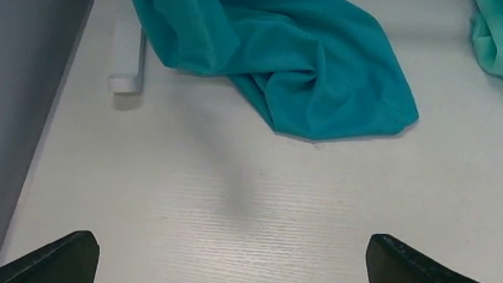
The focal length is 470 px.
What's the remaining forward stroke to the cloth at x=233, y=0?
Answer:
38.6 centimeters
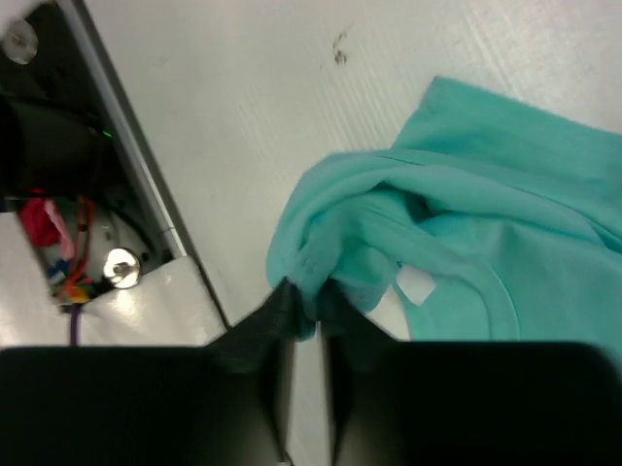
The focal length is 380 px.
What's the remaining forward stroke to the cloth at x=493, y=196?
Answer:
4.4 centimeters
